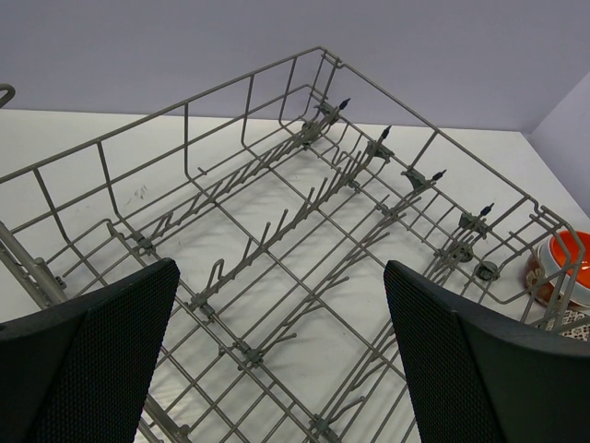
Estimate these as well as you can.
From the fingertips, the distance to the tines at (265,248) comes to 0.334 meters.
